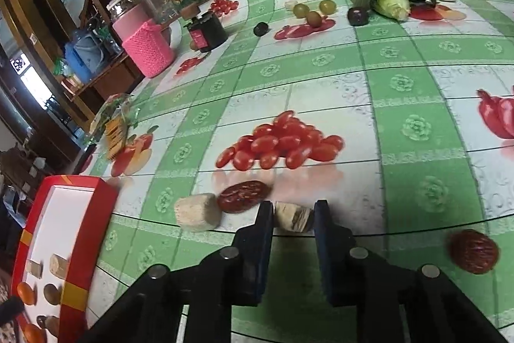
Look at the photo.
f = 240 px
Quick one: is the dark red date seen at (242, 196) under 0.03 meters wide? Yes
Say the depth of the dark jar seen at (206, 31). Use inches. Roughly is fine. 13 inches
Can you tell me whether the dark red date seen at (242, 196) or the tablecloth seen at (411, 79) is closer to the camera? The dark red date
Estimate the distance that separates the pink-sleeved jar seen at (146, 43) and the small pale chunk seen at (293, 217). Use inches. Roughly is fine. 17 inches
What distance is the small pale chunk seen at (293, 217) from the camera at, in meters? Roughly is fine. 0.12 meters
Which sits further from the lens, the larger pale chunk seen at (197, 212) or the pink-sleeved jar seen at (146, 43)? The pink-sleeved jar
